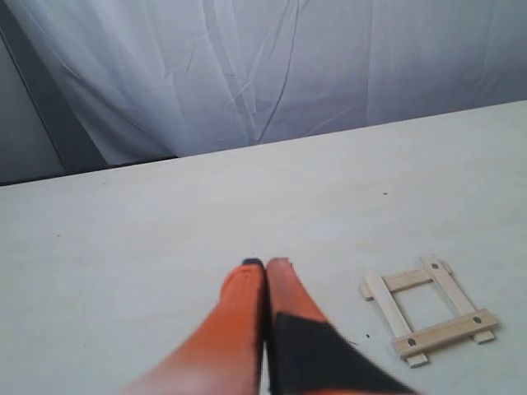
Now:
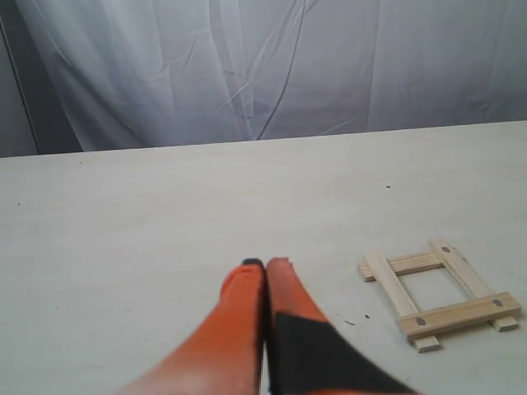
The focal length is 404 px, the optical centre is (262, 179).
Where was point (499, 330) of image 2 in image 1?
[478, 343]
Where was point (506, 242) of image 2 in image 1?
[490, 250]
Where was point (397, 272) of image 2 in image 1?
[392, 291]
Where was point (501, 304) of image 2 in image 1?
[480, 321]
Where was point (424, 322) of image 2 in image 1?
[415, 343]
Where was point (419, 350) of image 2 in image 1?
[411, 366]
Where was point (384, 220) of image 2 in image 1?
[382, 233]
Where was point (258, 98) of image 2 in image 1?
[260, 96]
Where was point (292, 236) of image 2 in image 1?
[301, 255]
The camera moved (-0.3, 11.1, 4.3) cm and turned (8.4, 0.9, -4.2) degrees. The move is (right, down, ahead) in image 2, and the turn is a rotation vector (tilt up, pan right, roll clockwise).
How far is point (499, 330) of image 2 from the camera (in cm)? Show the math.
Same point in image 1: (478, 343)
Lens distortion: small
With the camera's turn undone = (478, 343) rotated by (-8.4, -0.9, 4.2) degrees = (471, 432)
Shift in y = 432 - 330 = 102 px
Pixels from centre = 432 - 179 = 253 px
Depth = (focal length · move down - pixels from centre · move ahead) / shift = (404 · 11.1 - 253 · 4.3) / 102 = (4484.4 - 1087.9) / 102 = 3396.5 / 102 = 33.3 cm
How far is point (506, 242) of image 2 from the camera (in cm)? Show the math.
Same point in image 1: (490, 250)
Lens distortion: small
With the camera's turn undone = (490, 250) rotated by (-8.4, -0.9, 4.2) degrees = (483, 329)
Shift in y = 329 - 242 = 87 px
Pixels from centre = 329 - 179 = 150 px
Depth = (focal length · move down - pixels from centre · move ahead) / shift = (404 · 11.1 - 150 · 4.3) / 87 = (4484.4 - 645) / 87 = 3839.4 / 87 = 44.1 cm
